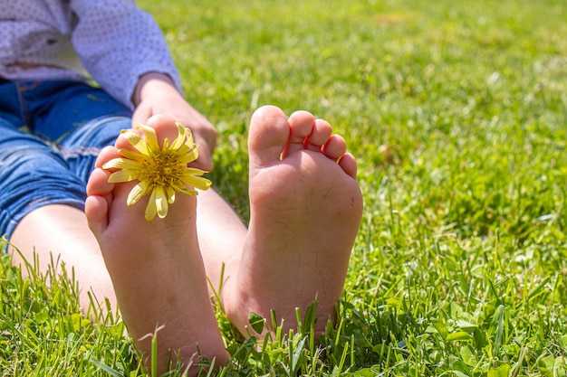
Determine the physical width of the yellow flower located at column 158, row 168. 0.063m
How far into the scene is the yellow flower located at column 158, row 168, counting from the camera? 0.593m
